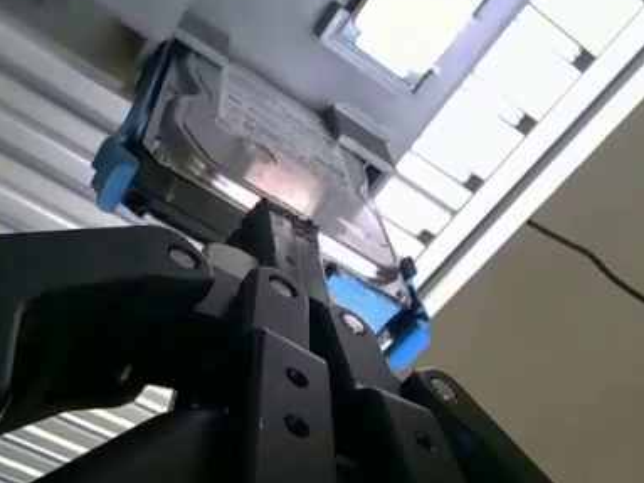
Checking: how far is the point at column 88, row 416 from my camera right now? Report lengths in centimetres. It's roughly 43.8 centimetres from the lens.
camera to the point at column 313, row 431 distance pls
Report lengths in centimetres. Somewhere near 8.5 centimetres.
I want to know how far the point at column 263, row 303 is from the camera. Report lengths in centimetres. Its depth is about 11.2 centimetres.
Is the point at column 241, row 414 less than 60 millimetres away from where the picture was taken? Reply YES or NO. NO
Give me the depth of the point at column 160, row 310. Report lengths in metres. 0.104 metres or so.
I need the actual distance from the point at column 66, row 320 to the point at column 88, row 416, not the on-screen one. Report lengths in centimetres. About 38.4 centimetres.
